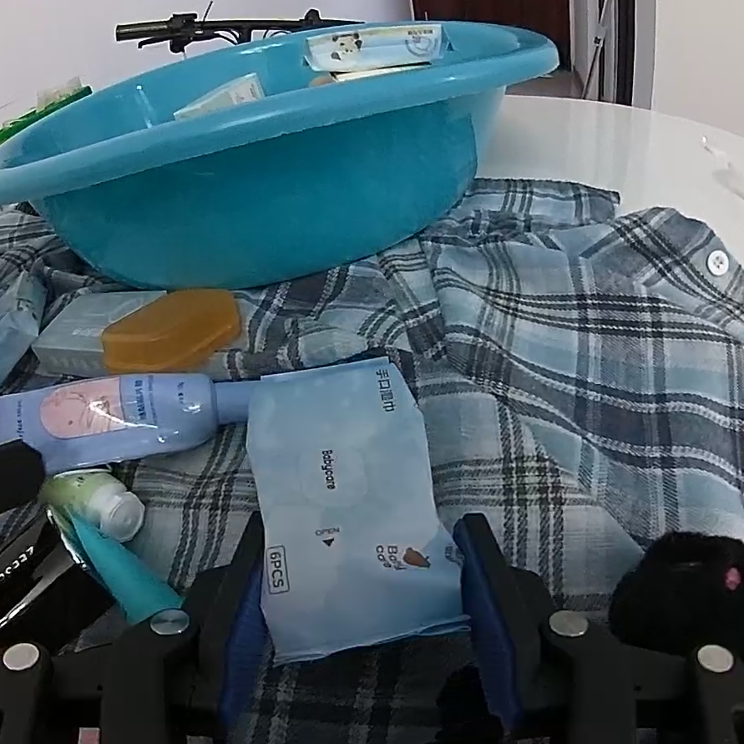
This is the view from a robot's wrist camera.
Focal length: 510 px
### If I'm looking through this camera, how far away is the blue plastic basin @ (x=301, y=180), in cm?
18.1 centimetres

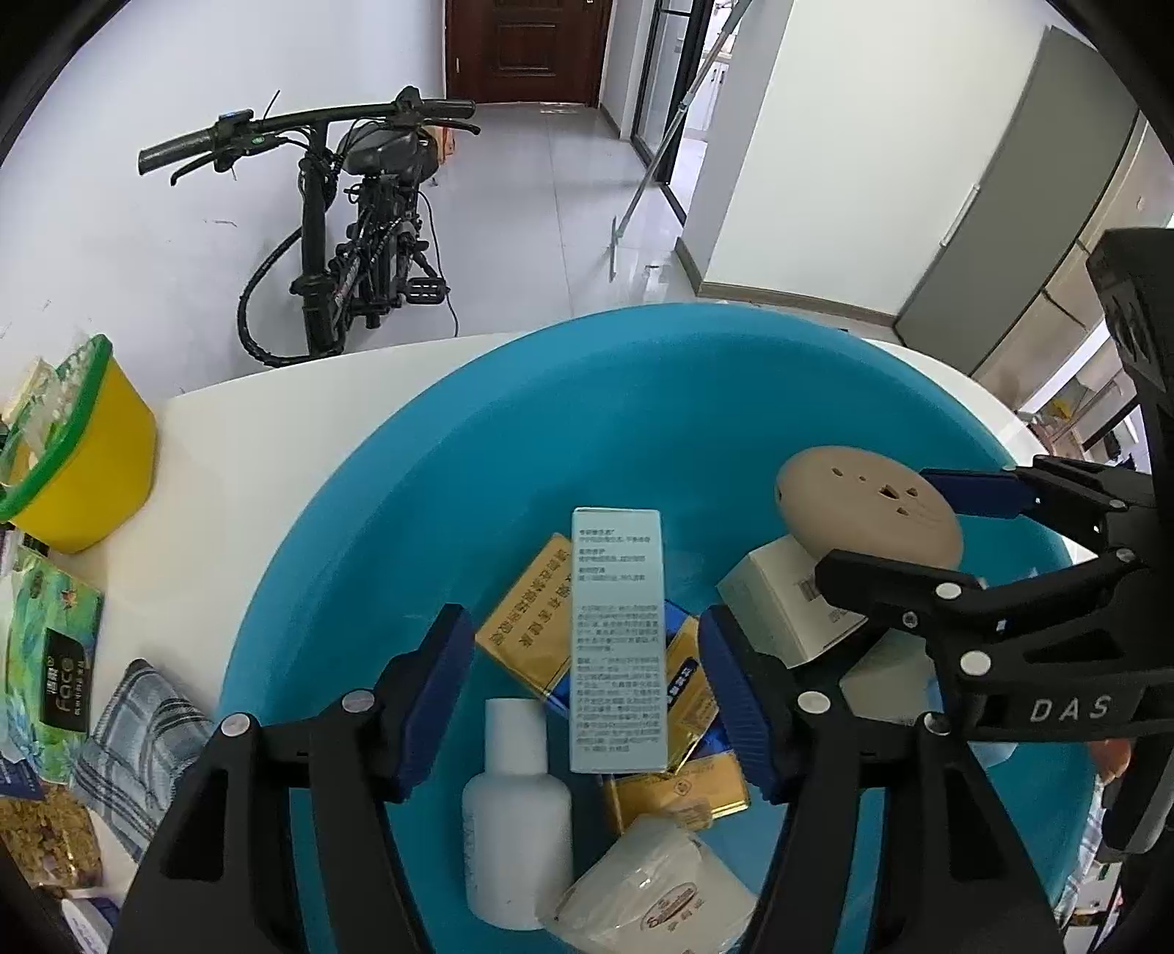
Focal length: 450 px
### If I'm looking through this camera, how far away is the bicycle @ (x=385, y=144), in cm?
64.7 centimetres

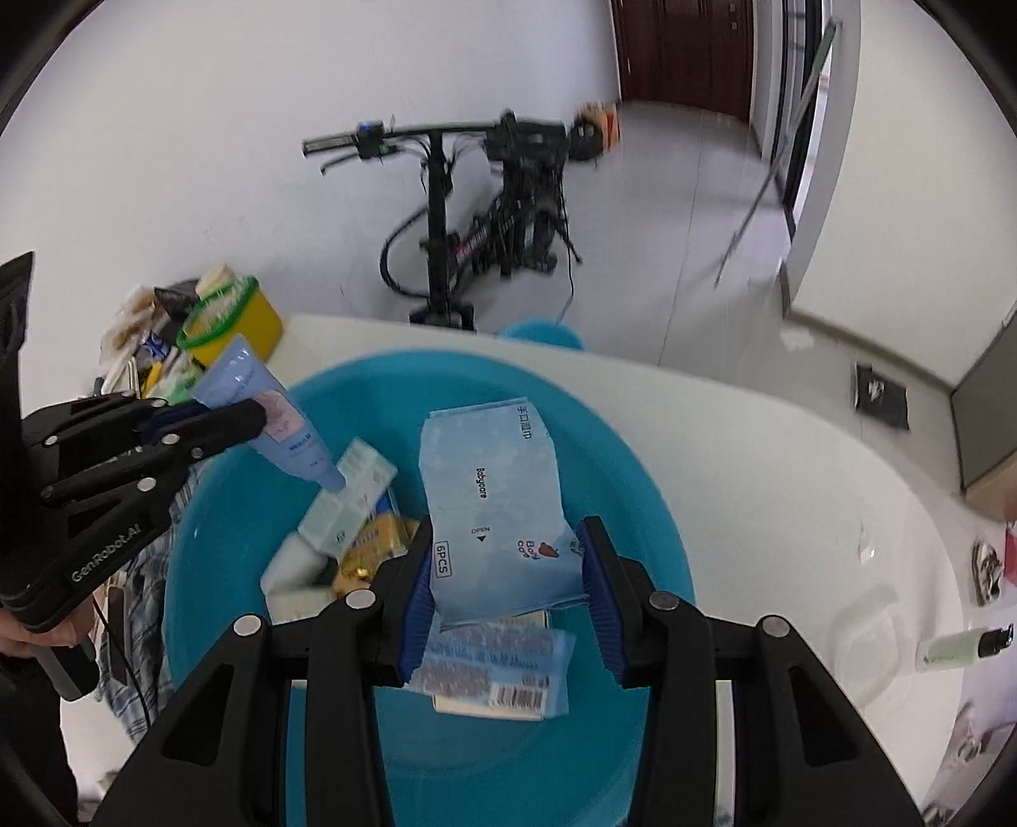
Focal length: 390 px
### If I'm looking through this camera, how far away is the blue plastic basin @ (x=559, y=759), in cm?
14.8 centimetres

